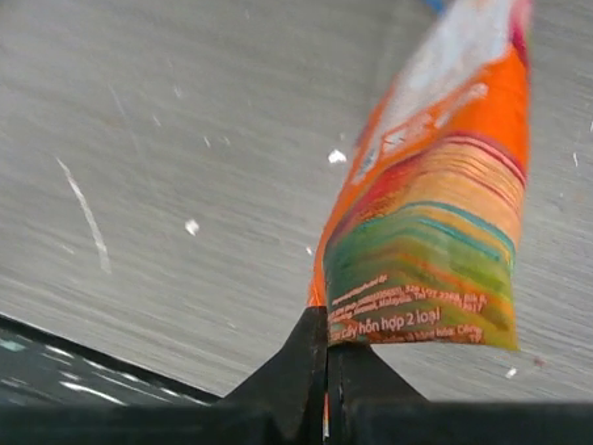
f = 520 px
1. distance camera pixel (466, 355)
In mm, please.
About 334 mm.
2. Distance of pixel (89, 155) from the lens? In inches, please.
About 13.8 in.
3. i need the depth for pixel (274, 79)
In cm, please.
About 32.0 cm.
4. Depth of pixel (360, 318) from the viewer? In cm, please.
About 11.4 cm.
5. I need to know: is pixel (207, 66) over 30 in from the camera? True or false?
False.
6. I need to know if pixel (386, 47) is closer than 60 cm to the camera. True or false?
True.
